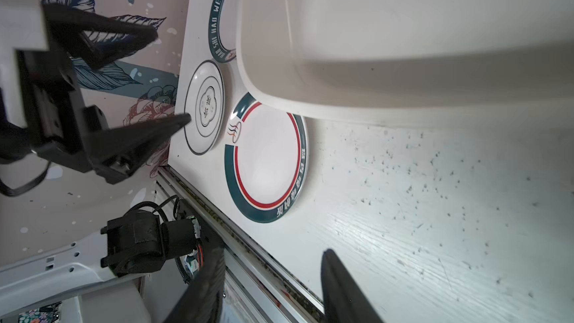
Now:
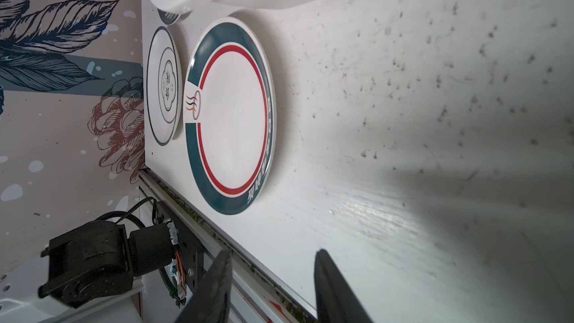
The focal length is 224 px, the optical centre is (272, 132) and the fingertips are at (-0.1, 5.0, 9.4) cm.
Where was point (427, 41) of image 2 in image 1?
[406, 147]
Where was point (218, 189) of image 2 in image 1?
[249, 201]
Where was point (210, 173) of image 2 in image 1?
[242, 187]
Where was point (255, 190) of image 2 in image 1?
[284, 209]
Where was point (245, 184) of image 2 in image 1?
[274, 202]
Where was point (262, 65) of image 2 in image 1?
[301, 126]
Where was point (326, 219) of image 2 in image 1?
[333, 236]
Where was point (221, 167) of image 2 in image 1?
[254, 185]
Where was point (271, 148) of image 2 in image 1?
[301, 183]
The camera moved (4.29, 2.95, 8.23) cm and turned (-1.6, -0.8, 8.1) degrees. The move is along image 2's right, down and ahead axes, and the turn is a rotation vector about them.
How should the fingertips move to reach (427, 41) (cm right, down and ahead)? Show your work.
In image 1: (406, 147)
Lens distortion: small, but non-square pixels can throw off triangulation
Estimated depth ≈ 10.3 cm
Right of the camera ≈ 7.2 cm
Down from the camera ≈ -3.9 cm
From the fingertips = (right, down, depth) − fingertips = (7.2, -3.9, 10.3) − (-0.1, 5.0, 9.4) = (7.3, -8.9, 0.9) cm
Between the fingers? no
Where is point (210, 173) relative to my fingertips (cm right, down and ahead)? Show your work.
In image 1: (242, 187)
Lens distortion: small
Corrected for the turn = (242, 187) rotated by (1.6, 0.8, -8.1) degrees = (253, 184)
Parallax in x = 253 − 210 = 43 px
Pixels from centre = 253 − 272 = -19 px
Depth = (focal length × move right − pixels from centre × move ahead) ÷ parallax = (224 × 4.29 − (-19) × 8.23) ÷ 43 = (960.96 − (-156.37)) ÷ 43 = 1117.33 ÷ 43 = 26.0 cm
Right of the camera ≈ -7.1 cm
Down from the camera ≈ 4.5 cm
From the fingertips = (right, down, depth) − fingertips = (-7.1, 4.5, 26.0) − (-0.1, 5.0, 9.4) = (-7.0, -0.5, 16.6) cm
Between the fingers? no
